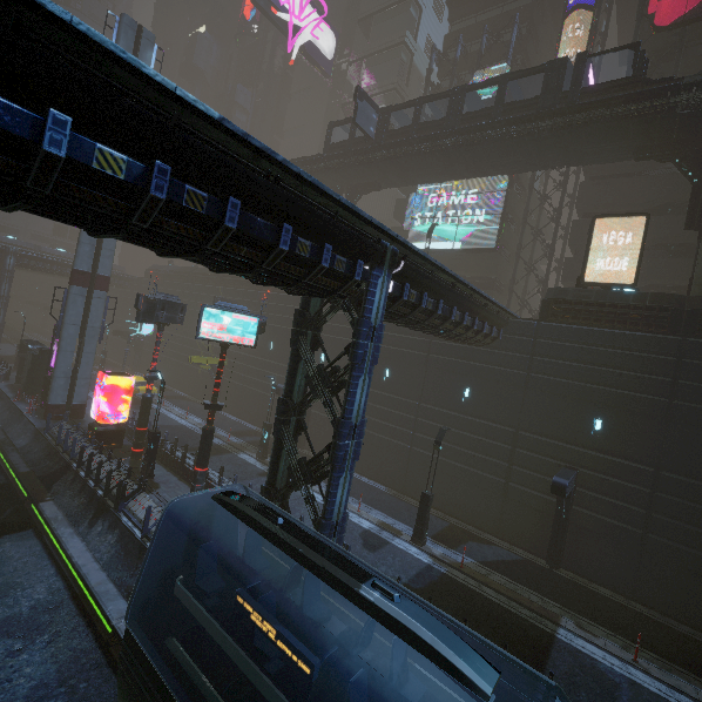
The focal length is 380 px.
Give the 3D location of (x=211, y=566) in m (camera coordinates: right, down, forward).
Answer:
(-2.95, 4.57, 8.12)

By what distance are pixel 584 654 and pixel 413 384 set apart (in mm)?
14670

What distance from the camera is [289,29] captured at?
155 feet

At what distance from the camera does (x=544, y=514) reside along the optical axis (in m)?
19.4

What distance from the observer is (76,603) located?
41.0 ft

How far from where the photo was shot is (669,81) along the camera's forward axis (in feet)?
59.5

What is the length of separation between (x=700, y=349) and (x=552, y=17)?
40410 millimetres

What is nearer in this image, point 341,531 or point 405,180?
point 341,531

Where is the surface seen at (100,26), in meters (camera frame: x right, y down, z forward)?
(-52.69, -68.40, 77.88)

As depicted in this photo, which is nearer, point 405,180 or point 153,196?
point 153,196

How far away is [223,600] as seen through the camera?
8.14 metres

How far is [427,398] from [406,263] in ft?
45.4

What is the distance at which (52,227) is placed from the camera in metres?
75.4

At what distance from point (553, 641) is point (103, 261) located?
31.6 meters

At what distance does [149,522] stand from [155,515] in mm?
316

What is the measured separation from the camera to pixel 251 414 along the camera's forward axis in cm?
3408

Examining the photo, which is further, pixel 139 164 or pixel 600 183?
pixel 600 183

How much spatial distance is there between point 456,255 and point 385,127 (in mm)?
13419

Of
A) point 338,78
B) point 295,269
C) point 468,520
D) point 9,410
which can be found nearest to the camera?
point 295,269

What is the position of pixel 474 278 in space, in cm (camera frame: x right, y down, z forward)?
(1161, -679, 3490)

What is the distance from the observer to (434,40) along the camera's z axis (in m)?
51.5

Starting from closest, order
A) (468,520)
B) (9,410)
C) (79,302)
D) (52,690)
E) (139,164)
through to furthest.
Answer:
1. (139,164)
2. (52,690)
3. (468,520)
4. (79,302)
5. (9,410)

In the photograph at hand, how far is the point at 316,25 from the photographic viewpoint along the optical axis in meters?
50.0
